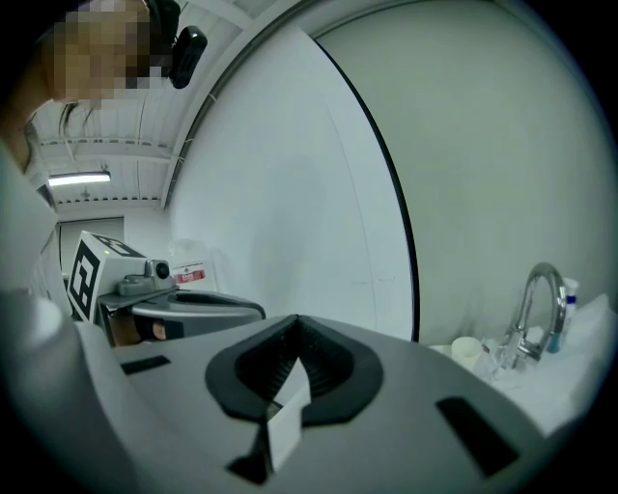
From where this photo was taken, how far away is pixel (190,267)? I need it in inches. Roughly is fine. 28 in
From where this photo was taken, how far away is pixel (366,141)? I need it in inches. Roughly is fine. 13 in
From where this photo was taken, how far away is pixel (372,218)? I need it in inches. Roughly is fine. 13 in
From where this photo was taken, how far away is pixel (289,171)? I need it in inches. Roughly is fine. 18 in
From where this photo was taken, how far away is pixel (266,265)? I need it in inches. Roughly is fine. 22 in
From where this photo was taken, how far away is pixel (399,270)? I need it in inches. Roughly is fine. 12 in
